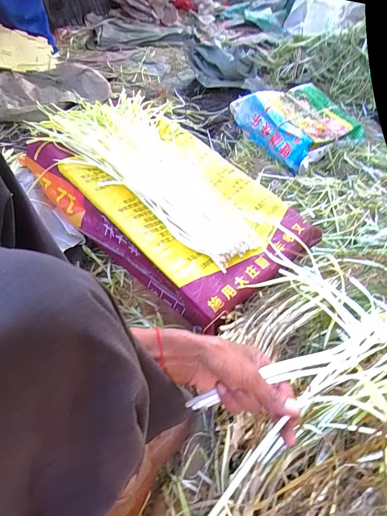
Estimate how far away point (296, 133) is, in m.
1.07
